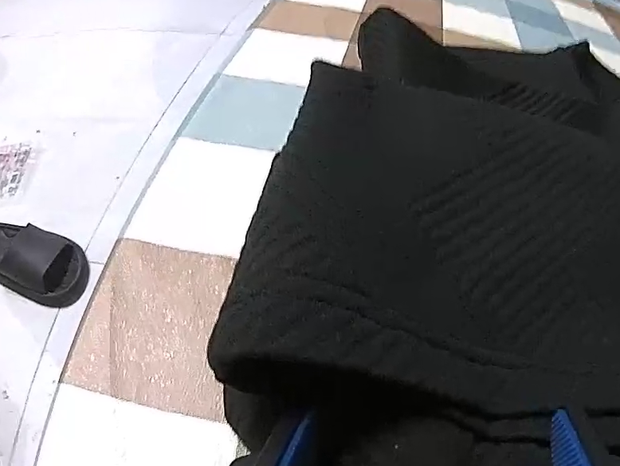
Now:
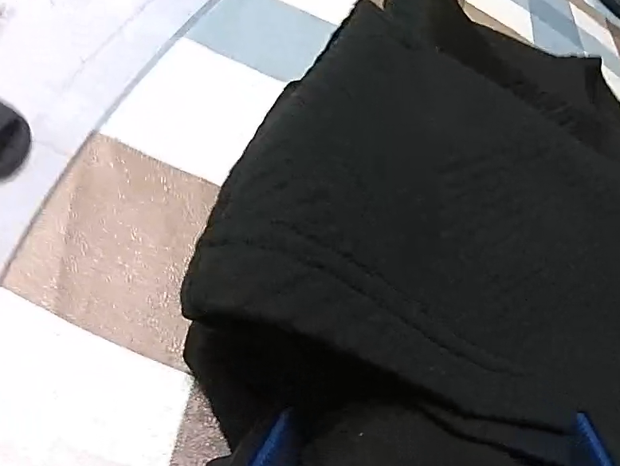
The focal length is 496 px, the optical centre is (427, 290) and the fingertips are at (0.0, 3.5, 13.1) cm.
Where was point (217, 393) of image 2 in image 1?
[254, 435]
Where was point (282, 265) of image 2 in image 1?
[285, 306]
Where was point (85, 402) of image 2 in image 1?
[146, 463]
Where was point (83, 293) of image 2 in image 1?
[132, 375]
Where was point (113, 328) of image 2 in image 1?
[162, 399]
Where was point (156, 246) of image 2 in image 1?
[189, 322]
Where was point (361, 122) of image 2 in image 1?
[333, 168]
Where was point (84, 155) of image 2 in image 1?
[114, 260]
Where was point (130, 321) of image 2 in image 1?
[176, 389]
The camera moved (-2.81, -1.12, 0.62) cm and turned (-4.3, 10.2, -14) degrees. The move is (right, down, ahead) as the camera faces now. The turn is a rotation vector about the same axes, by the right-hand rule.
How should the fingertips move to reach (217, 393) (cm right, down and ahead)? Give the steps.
In image 1: (254, 435)
Lens distortion: large, but it mostly cancels out here
With the camera's turn undone = (254, 435) rotated by (4.3, -10.2, 14) degrees = (123, 346)
Disparity in x = 123 - 217 = -94 px
Pixels from centre = 123 - 427 = -304 px
Depth = (focal length × move right - pixels from centre × move ahead) / disparity = (496 × (-2.81) - (-304) × 0.62) / (-94) = (-1393.76 - (-188.48)) / (-94) = -1205.28 / (-94) = 12.8 cm
Right of the camera ≈ -5.9 cm
Down from the camera ≈ 2.9 cm
From the fingertips = (right, down, depth) - fingertips = (-5.9, 2.9, 12.8) - (0.0, 3.5, 13.1) = (-5.9, -0.6, -0.3) cm
Is that point where the fingertips would close? no
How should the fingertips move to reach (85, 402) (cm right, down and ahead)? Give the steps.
In image 1: (146, 463)
Lens distortion: large, but it mostly cancels out here
With the camera's turn undone = (146, 463) rotated by (4.3, -10.2, 14) degrees = (-12, 351)
Disparity in x = -12 - 85 = -97 px
Pixels from centre = -12 - 427 = -439 px
Depth = (focal length × move right - pixels from centre × move ahead) / disparity = (496 × (-2.81) - (-439) × 0.62) / (-97) = (-1393.76 - (-272.18)) / (-97) = -1121.58 / (-97) = 11.6 cm
Right of the camera ≈ -9.9 cm
Down from the camera ≈ 3.2 cm
From the fingertips = (right, down, depth) - fingertips = (-9.9, 3.2, 11.6) - (0.0, 3.5, 13.1) = (-9.9, -0.3, -1.5) cm
Is that point where the fingertips would close? no
